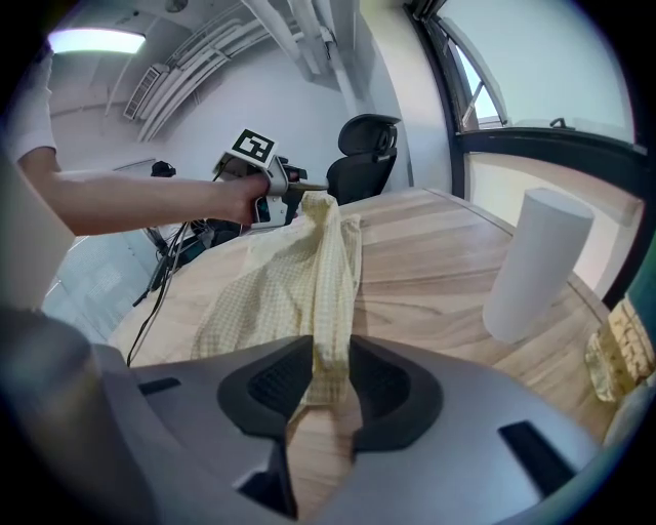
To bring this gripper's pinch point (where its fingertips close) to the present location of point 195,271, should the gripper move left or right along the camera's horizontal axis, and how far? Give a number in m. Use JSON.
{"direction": "left", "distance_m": 0.485}

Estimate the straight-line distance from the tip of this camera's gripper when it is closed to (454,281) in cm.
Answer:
15.3

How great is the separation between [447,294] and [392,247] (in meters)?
0.11

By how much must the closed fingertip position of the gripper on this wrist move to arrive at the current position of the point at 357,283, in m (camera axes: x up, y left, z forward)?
(0.025, -0.044, 0.078)

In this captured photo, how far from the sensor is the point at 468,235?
7.36 inches

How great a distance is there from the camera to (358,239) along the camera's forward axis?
0.27 m

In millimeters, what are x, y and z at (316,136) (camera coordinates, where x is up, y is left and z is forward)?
(1331, 116, 1395)

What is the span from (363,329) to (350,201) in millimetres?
669

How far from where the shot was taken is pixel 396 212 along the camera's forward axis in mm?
332

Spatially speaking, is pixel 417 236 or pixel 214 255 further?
pixel 214 255

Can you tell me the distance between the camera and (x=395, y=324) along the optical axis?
0.13 meters

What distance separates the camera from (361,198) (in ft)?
2.62

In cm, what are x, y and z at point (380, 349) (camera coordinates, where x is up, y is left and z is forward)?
(-5.4, -3.3, 8.4)

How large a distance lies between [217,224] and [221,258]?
2.892 ft

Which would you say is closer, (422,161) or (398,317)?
(398,317)

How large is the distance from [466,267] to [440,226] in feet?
0.37

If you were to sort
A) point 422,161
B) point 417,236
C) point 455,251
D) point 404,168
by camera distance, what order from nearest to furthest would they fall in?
point 455,251 → point 417,236 → point 422,161 → point 404,168

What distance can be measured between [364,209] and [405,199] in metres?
0.12

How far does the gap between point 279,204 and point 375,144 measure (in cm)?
56.2

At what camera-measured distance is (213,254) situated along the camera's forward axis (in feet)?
1.87

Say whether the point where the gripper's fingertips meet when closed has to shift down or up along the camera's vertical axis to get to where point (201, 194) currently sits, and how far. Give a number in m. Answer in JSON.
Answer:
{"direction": "up", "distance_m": 0.140}

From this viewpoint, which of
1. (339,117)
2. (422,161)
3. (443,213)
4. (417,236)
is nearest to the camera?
(417,236)

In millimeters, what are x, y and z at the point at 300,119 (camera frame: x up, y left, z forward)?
(1532, 284, 1314)

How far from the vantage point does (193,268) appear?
526mm

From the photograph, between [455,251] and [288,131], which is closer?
[455,251]

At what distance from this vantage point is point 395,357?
71mm

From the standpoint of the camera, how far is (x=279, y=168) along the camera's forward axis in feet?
0.67
